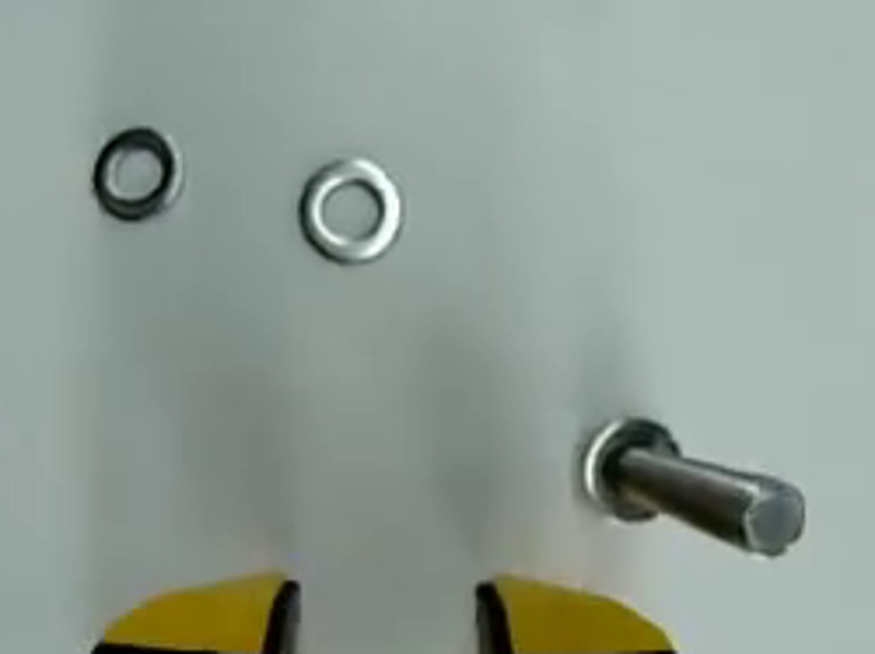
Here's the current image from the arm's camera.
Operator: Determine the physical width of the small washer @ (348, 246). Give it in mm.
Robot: 18 mm
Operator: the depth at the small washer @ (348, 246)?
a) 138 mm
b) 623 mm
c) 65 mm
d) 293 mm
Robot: a
